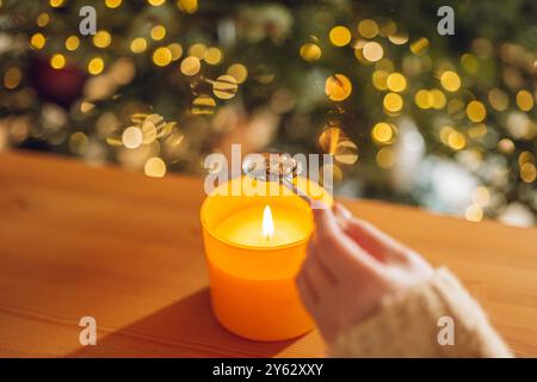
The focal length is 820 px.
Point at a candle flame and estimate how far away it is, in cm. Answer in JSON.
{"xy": [267, 223], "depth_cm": 50.9}
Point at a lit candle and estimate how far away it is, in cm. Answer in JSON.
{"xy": [258, 260], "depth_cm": 47.8}
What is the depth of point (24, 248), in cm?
59.8
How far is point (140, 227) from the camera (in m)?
0.622
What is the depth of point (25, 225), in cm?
62.5
